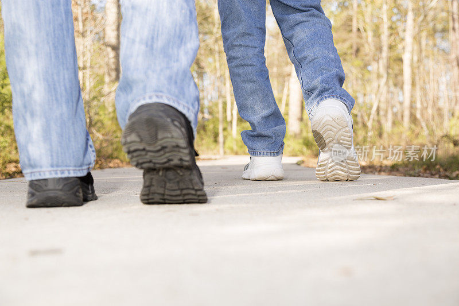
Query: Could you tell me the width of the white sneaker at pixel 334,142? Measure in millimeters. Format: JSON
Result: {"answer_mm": 82}
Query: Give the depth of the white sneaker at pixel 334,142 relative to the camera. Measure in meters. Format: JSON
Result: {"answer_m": 1.512}
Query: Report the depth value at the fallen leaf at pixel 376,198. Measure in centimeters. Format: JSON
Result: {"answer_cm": 123.1}
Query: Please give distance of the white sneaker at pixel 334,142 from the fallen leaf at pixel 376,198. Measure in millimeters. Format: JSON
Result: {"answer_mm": 303}
